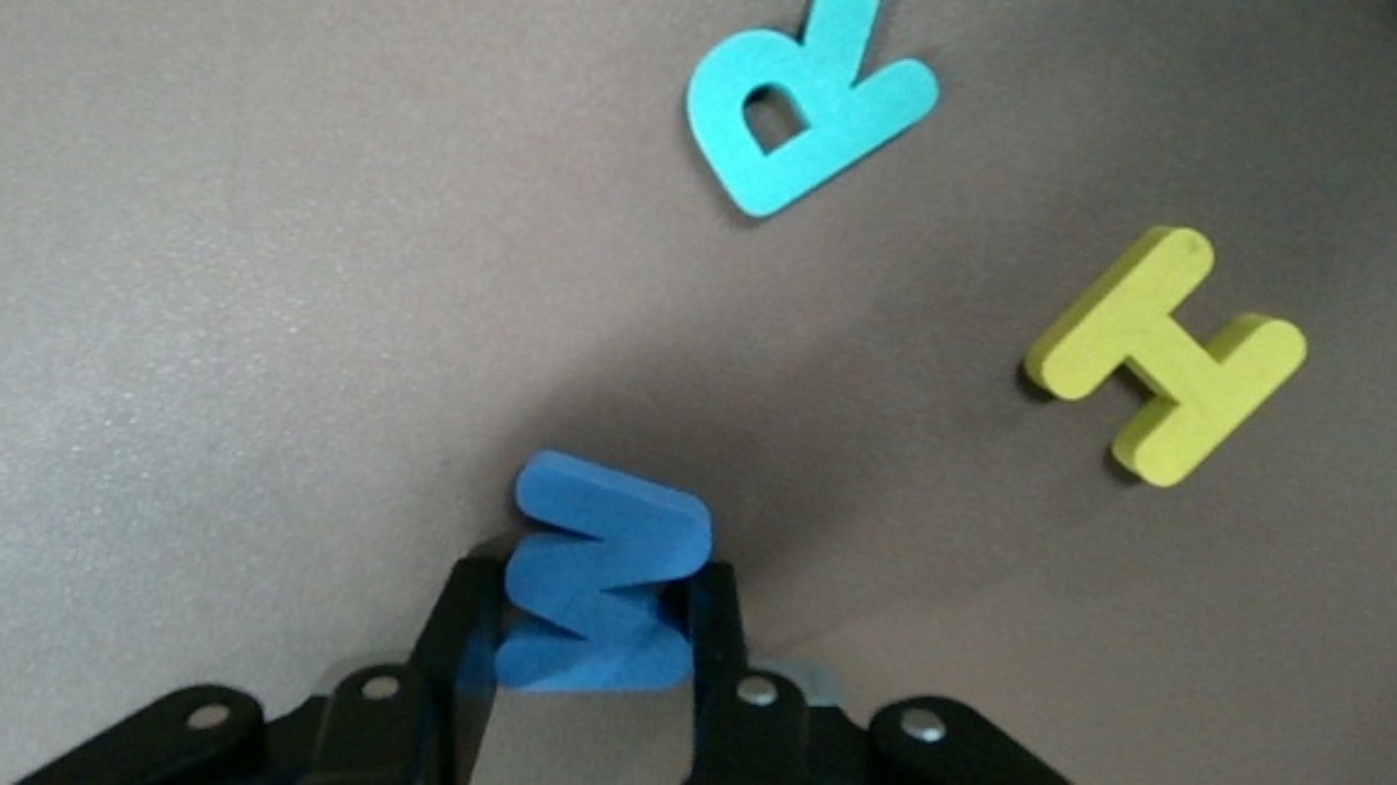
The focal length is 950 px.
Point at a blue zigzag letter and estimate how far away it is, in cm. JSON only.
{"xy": [603, 578], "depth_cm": 14.8}
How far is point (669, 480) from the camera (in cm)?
15.3
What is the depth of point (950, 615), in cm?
15.5
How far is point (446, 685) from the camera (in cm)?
12.3
